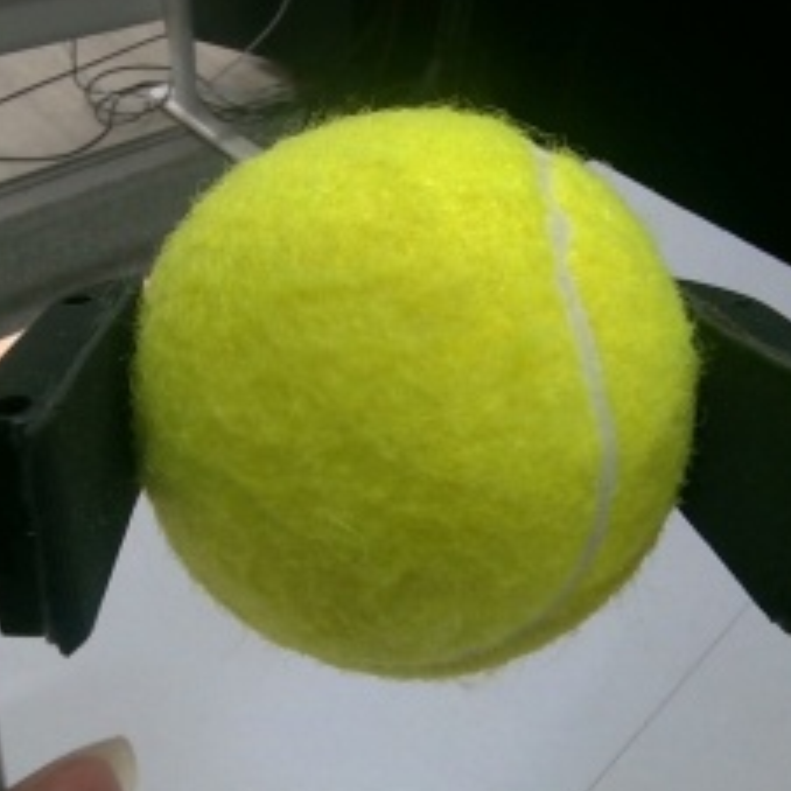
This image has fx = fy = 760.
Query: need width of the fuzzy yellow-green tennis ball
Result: 6.6 cm
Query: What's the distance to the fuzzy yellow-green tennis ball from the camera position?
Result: 7.6 cm
